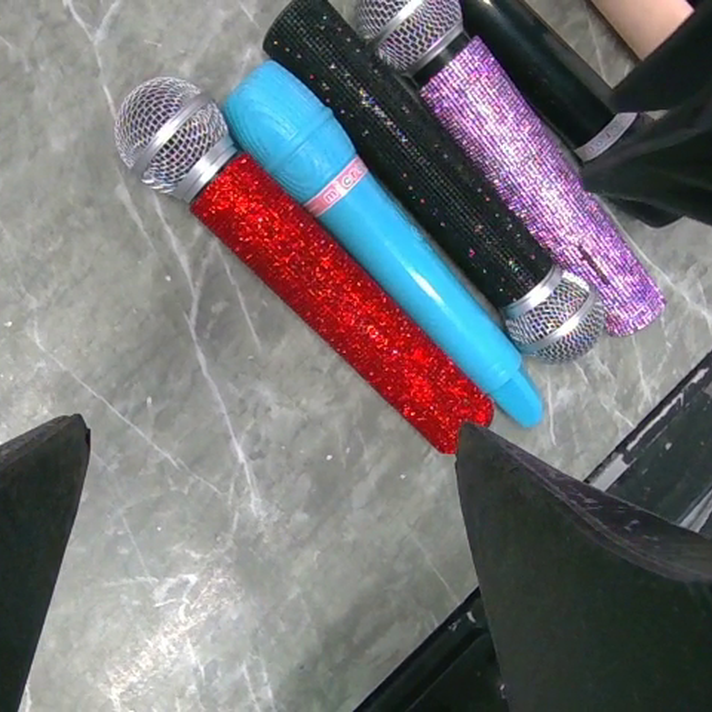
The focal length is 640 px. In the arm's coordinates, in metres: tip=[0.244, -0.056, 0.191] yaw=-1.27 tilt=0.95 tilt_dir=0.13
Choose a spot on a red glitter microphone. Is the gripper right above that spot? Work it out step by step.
Red glitter microphone: pixel (174, 141)
Spot straight below the gripper: (202, 407)
Offset right in the image ≈ -0.019 m
Offset up in the image ≈ 0.118 m
Image right, in the arm's axes = (cos(yaw), sin(yaw)) = (cos(-1.27), sin(-1.27)) = (0.296, -0.955)
Image up, in the arm's axes = (-sin(yaw), cos(yaw)) = (0.955, 0.296)
Move = offset right × image right + offset up × image up = -0.019 × (0.296, -0.955) + 0.118 × (0.955, 0.296) = (0.107, 0.053) m
New position = tip + move = (0.244, -0.056) + (0.107, 0.053) = (0.351, -0.003) m
Distance to move = √(0.107² + 0.053²) = 0.119 m
Lined up (within 0.02 m)? 0.119 ≥ 0.02, so no
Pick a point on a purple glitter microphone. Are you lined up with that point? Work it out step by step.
Purple glitter microphone: pixel (414, 28)
Spot straight below the gripper: (202, 407)
Offset right in the image ≈ 0.096 m
Offset up in the image ≈ 0.189 m
Image right, in the arm's axes = (cos(yaw), sin(yaw)) = (cos(-1.27), sin(-1.27)) = (0.296, -0.955)
Image up, in the arm's axes = (-sin(yaw), cos(yaw)) = (0.955, 0.296)
Move = offset right × image right + offset up × image up = 0.096 × (0.296, -0.955) + 0.189 × (0.955, 0.296) = (0.209, -0.036) m
New position = tip + move = (0.244, -0.056) + (0.209, -0.036) = (0.453, -0.092) m
Distance to move = √(0.209² + (-0.036)²) = 0.212 m
Lined up (within 0.02 m)? 0.212 ≥ 0.02, so no
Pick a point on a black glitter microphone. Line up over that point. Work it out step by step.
Black glitter microphone: pixel (545, 300)
Spot straight below the gripper: (202, 407)
Offset right in the image ≈ 0.172 m
Offset up in the image ≈ 0.059 m
Image right, in the arm's axes = (cos(yaw), sin(yaw)) = (cos(-1.27), sin(-1.27)) = (0.296, -0.955)
Image up, in the arm's axes = (-sin(yaw), cos(yaw)) = (0.955, 0.296)
Move = offset right × image right + offset up × image up = 0.172 × (0.296, -0.955) + 0.059 × (0.955, 0.296) = (0.107, -0.147) m
New position = tip + move = (0.244, -0.056) + (0.107, -0.147) = (0.351, -0.203) m
Distance to move = √(0.107² + (-0.147)²) = 0.182 m
Already lined up (within 0.02 m)? 0.182 ≥ 0.02, so no
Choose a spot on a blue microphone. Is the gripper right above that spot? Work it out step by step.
Blue microphone: pixel (287, 132)
Spot straight below the gripper: (202, 407)
Offset right in the image ≈ 0.033 m
Offset up in the image ≈ 0.129 m
Image right, in the arm's axes = (cos(yaw), sin(yaw)) = (cos(-1.27), sin(-1.27)) = (0.296, -0.955)
Image up, in the arm's axes = (-sin(yaw), cos(yaw)) = (0.955, 0.296)
Move = offset right × image right + offset up × image up = 0.033 × (0.296, -0.955) + 0.129 × (0.955, 0.296) = (0.133, 0.007) m
New position = tip + move = (0.244, -0.056) + (0.133, 0.007) = (0.377, -0.049) m
Distance to move = √(0.133² + 0.007²) = 0.133 m
Lined up (within 0.02 m)? 0.133 ≥ 0.02, so no
